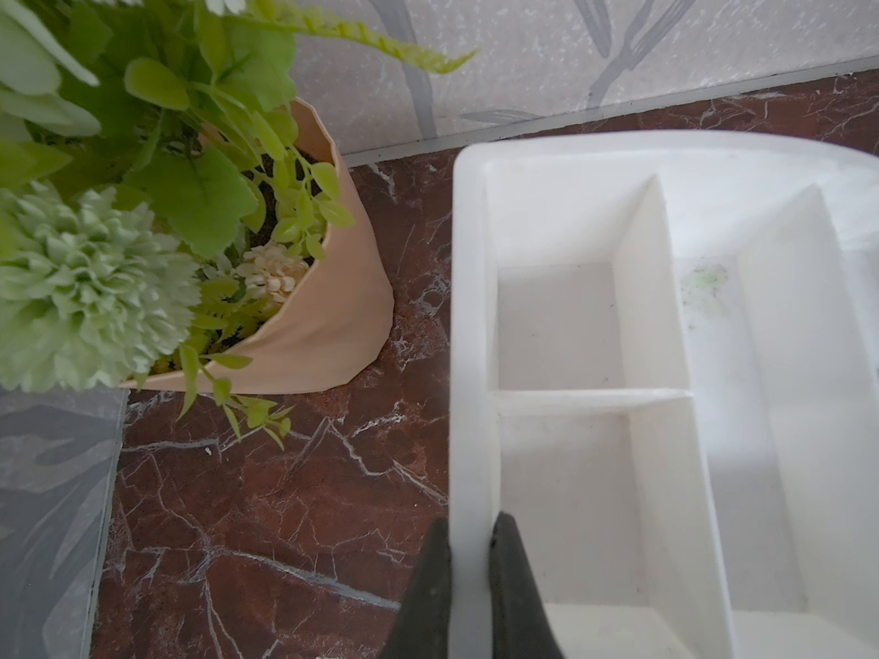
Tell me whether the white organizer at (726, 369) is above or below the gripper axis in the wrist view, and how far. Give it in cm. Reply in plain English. Around 0.2 cm up, I think.
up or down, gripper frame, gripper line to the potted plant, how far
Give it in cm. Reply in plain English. 5.5 cm up relative to the gripper axis.
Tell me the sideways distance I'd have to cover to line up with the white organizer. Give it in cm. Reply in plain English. It's 10.8 cm to the right.
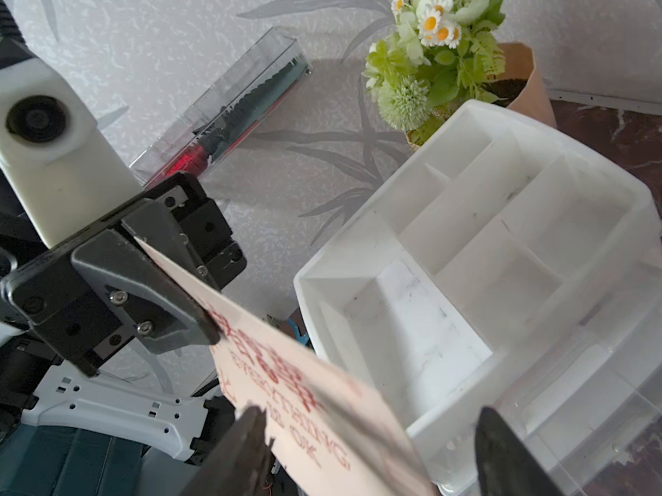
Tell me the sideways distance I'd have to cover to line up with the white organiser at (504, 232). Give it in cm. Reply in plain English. It's 9.9 cm to the right.
